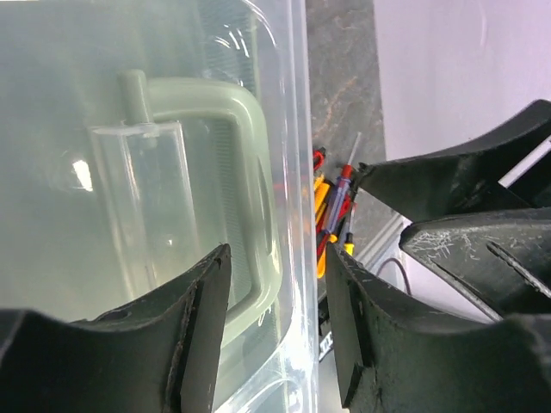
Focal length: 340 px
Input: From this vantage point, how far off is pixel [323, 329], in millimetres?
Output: 623mm
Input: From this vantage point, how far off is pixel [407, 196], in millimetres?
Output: 202mm
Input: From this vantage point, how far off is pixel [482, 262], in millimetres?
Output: 144mm
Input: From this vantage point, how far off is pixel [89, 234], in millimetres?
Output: 162mm
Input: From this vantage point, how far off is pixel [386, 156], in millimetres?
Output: 724mm
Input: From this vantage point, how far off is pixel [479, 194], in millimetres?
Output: 205mm
